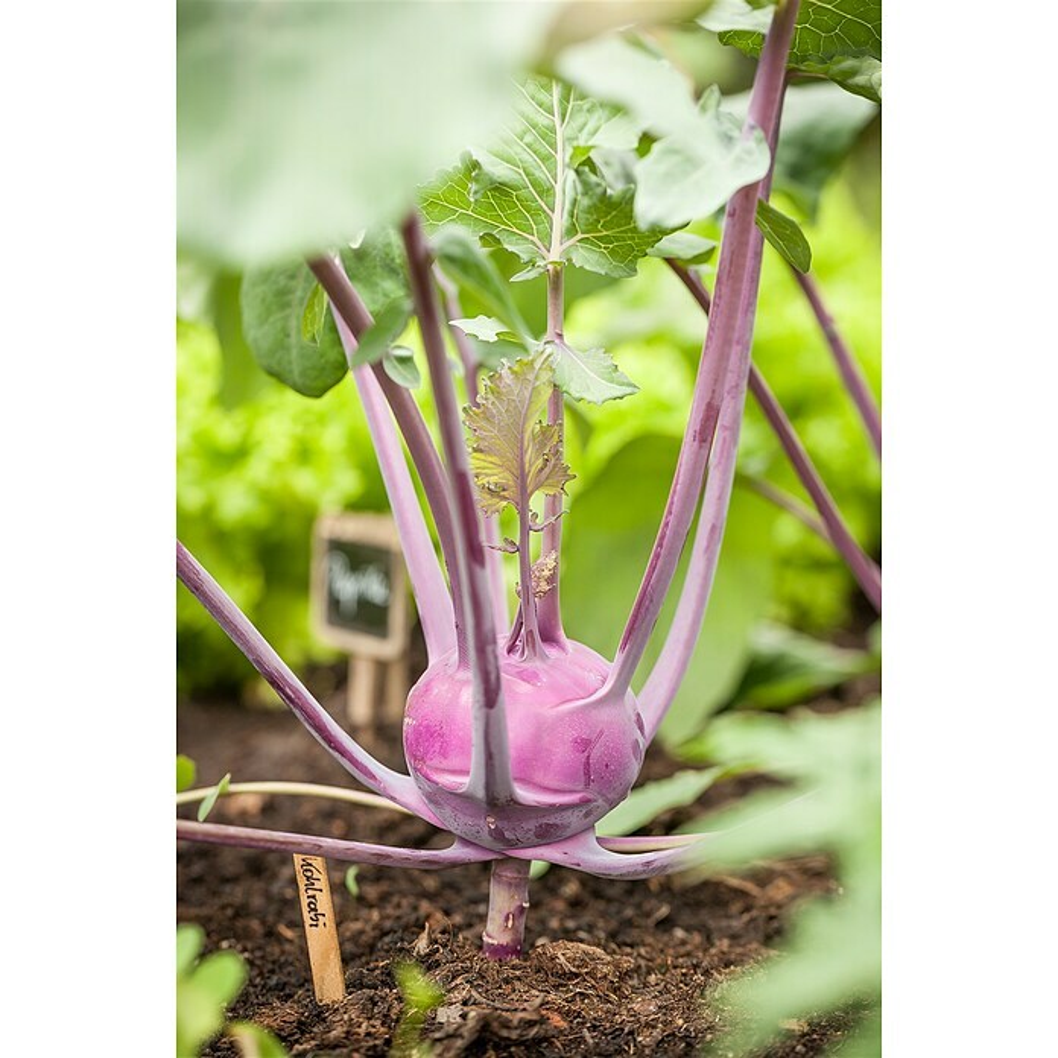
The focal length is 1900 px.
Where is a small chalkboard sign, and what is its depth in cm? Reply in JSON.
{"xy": [364, 607], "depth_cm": 108.7}
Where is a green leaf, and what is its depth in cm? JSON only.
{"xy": [624, 561], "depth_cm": 91.0}
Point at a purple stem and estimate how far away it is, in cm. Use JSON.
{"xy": [465, 538], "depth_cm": 59.3}
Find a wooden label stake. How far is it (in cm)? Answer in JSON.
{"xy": [319, 929], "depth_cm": 68.2}
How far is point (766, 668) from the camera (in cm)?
121.9
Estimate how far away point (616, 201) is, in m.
0.669
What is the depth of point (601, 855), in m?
0.669
